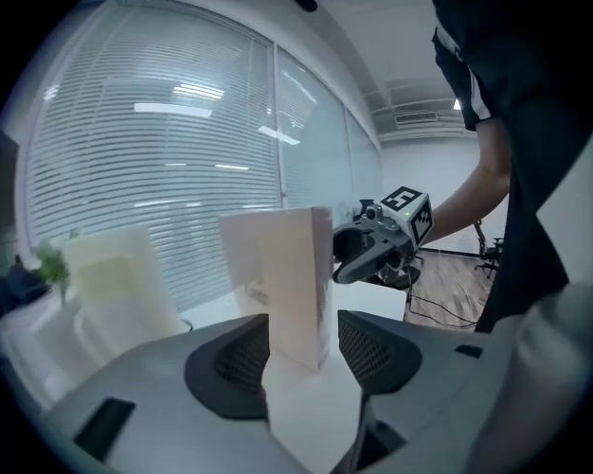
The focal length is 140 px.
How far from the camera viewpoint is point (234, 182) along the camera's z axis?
1.866 feet

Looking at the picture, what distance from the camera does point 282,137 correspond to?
2.359 feet

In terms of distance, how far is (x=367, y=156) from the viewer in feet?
6.446

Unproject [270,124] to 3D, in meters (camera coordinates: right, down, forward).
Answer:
(-0.143, -0.610, 0.657)

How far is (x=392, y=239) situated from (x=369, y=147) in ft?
9.066

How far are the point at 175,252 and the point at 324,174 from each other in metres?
1.047

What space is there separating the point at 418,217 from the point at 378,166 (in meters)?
3.298

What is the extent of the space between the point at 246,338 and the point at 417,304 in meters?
1.992

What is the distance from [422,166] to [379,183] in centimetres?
116.1

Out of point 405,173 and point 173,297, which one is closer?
point 173,297

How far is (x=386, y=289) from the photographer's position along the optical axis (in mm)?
504

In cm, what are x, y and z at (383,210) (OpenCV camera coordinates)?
(13.8, -4.3, 20.6)

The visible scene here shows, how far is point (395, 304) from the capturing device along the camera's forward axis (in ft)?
1.327

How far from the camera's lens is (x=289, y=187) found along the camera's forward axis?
2.586 feet

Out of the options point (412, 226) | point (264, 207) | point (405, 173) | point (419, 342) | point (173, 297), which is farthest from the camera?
point (405, 173)

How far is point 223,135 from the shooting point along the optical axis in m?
0.500

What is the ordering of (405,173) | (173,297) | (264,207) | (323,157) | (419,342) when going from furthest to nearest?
1. (405,173)
2. (323,157)
3. (264,207)
4. (173,297)
5. (419,342)

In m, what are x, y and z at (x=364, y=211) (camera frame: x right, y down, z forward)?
(0.701, -0.269, 1.389)

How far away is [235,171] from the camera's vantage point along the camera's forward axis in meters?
0.566

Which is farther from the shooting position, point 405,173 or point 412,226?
point 405,173

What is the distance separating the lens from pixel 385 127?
95.43 inches

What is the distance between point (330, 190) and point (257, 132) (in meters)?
0.706

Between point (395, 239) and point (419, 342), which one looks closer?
point (419, 342)
